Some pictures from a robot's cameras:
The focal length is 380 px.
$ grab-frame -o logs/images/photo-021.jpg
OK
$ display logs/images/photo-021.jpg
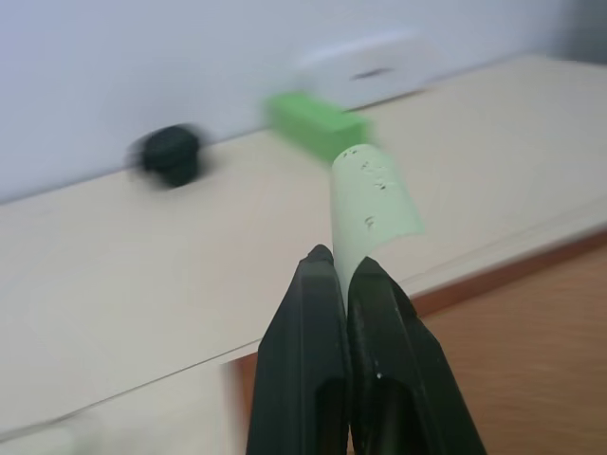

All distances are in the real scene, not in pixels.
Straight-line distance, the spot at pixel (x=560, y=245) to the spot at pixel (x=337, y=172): 253 mm.
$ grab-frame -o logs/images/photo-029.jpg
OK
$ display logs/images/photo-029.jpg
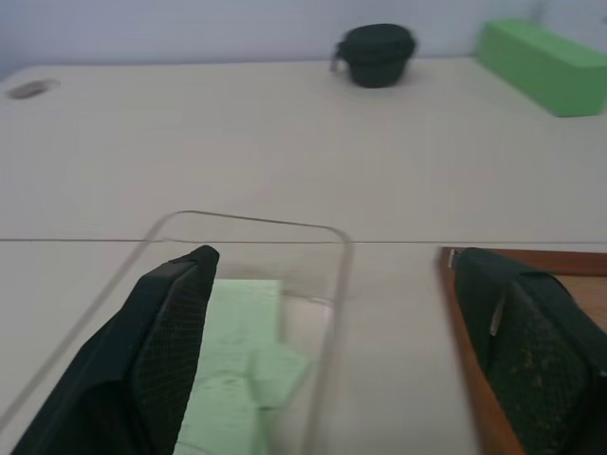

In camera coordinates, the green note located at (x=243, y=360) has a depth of 178 mm.
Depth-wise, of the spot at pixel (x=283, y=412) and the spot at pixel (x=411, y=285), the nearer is the spot at pixel (x=283, y=412).
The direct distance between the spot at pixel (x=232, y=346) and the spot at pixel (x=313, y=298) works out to 55 mm.
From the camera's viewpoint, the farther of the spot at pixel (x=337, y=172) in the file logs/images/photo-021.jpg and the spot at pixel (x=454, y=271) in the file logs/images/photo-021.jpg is the spot at pixel (x=454, y=271) in the file logs/images/photo-021.jpg.
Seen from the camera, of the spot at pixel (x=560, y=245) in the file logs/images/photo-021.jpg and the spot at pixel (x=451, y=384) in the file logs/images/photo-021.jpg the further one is the spot at pixel (x=560, y=245) in the file logs/images/photo-021.jpg.
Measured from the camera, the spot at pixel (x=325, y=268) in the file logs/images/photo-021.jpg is 78 mm away.
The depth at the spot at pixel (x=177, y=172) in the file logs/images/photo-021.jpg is 431 mm.
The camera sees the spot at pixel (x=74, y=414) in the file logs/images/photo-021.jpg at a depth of 218 mm.
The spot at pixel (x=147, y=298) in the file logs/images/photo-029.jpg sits 68 mm from the camera.
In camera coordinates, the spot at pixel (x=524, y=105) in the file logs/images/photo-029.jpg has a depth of 394 mm.
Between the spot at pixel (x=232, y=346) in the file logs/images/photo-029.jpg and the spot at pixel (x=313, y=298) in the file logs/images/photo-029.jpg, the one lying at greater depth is the spot at pixel (x=313, y=298) in the file logs/images/photo-029.jpg.
